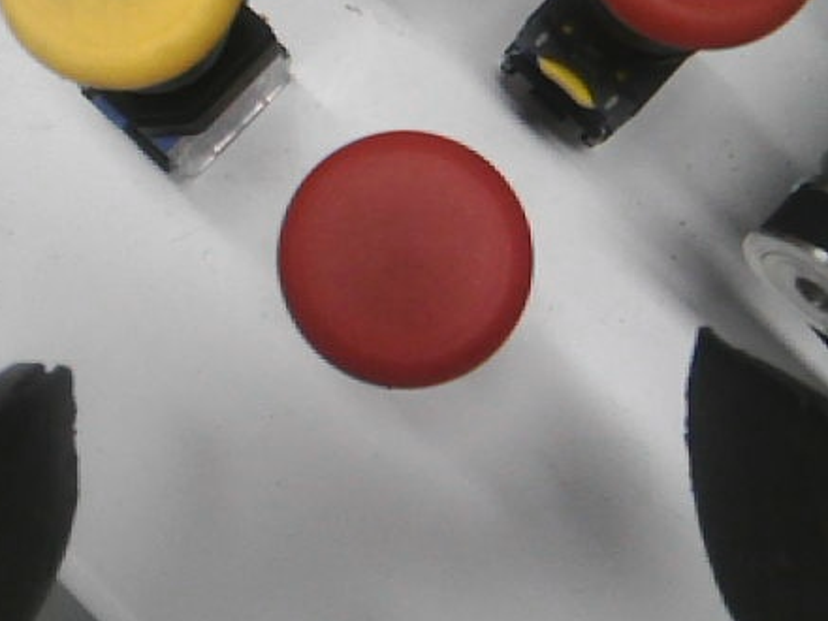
Give your best guess for how wide the red button located at x=405, y=251 is. Use cm.
3.8 centimeters
depth from camera for the red button located at x=405, y=251
Use cm.
13.7 centimeters
